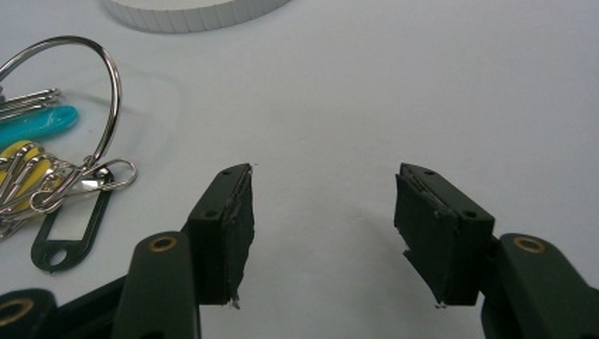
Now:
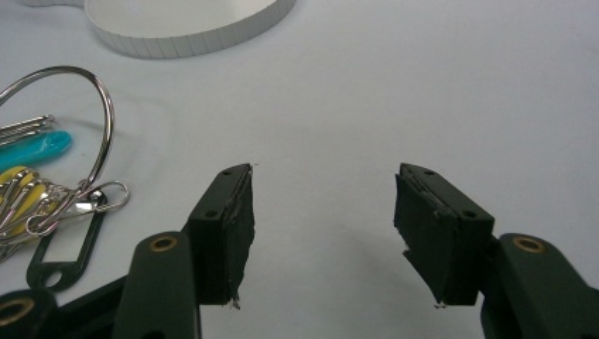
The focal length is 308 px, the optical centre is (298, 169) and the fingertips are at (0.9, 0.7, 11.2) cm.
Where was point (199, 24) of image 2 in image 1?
out of view
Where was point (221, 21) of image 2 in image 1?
out of view
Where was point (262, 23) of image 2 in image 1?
out of view
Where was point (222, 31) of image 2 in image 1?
[235, 5]
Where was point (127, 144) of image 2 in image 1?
[135, 121]
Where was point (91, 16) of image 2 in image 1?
out of view
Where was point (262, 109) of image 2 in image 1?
[274, 89]
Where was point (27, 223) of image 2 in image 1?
[31, 199]
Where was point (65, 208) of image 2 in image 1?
[70, 185]
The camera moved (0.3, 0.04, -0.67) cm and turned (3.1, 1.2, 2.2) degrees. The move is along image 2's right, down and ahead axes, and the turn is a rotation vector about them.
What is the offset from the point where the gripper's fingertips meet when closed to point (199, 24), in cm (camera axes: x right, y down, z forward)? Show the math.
Same point in image 1: out of view, so can't triangulate
Estimated depth ≈ 20.7 cm
Right of the camera = (x − centre x) × depth / focal length = (199 − 298) × 20.7 / 308 = -6.7 cm
Down from the camera = (y − centre y) × depth / focal length = (24 − 169) × 20.7 / 308 = -9.7 cm
From the fingertips = (right, down, depth) − fingertips = (-6.7, -9.7, 20.7) − (0.9, 0.7, 11.2) = (-7.6, -10.4, 9.5) cm
Is that point where the fingertips would close? no
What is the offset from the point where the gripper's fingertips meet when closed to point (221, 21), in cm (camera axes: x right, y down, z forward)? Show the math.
Same point in image 1: out of view, so can't triangulate
Estimated depth ≈ 20.7 cm
Right of the camera = (x − centre x) × depth / focal length = (221 − 298) × 20.7 / 308 = -5.2 cm
Down from the camera = (y − centre y) × depth / focal length = (21 − 169) × 20.7 / 308 = -9.9 cm
From the fingertips = (right, down, depth) − fingertips = (-5.2, -9.9, 20.7) − (0.9, 0.7, 11.2) = (-6.1, -10.6, 9.5) cm
Is that point where the fingertips would close? no
